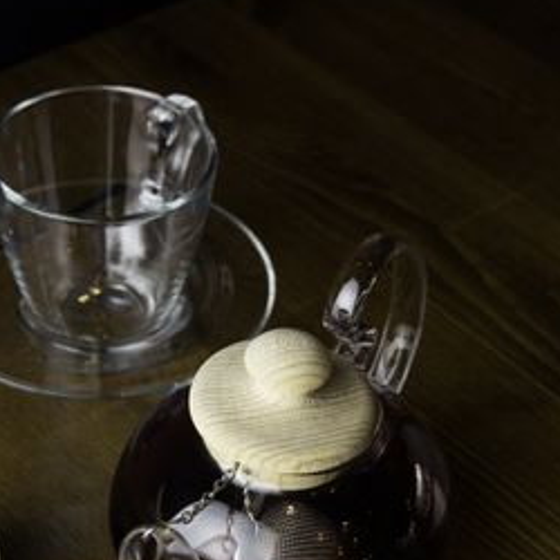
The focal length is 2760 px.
Seen from the camera, of the glass saucer at [70, 370] and the spot at [216, 554] the further one is the glass saucer at [70, 370].
Looking through the camera, the woven teapot lid at [283, 411] is about 1.01 metres away.
From the lens, the glass cup at [101, 216] is about 1.23 metres away.
The glass teapot at [290, 478] sits 1.01 metres from the camera.
Compared with the spot at [496, 238], the spot at [12, 16] is farther from the lens by 0.33 metres.
Measured from the camera, the spot at [260, 12] is 1.38 metres away.
The vector from the glass teapot at [290, 478] to the spot at [260, 12] has a length of 0.44 metres.
